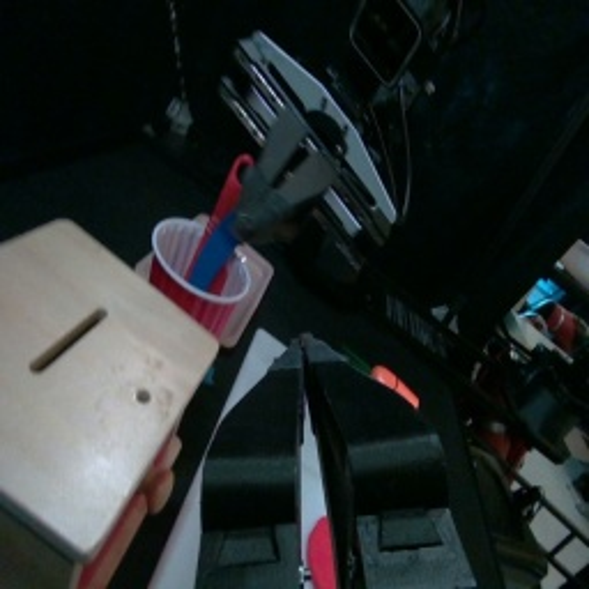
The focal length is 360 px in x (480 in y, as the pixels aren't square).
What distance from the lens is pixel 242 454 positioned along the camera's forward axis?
0.244 feet

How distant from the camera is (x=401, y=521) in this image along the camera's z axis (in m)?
0.071

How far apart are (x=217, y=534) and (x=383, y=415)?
0.041 m

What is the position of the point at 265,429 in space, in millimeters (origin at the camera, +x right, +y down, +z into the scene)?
(-7, 22, 83)

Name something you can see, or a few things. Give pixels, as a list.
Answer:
- red cup (192, 297)
- blue toy knife (215, 256)

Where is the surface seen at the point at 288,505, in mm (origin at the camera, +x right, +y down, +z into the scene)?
(-2, 30, 70)

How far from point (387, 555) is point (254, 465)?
1.11 inches

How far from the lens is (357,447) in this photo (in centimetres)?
7.5

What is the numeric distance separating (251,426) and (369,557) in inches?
1.27

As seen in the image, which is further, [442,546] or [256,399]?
[256,399]

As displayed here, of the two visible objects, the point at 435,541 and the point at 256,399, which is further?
the point at 256,399

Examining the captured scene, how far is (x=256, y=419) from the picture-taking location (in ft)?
0.283

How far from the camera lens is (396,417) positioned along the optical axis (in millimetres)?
83

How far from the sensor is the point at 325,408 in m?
0.100

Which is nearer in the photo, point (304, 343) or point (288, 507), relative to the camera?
point (288, 507)

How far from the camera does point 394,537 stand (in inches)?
2.71

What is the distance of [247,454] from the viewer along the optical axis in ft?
0.244
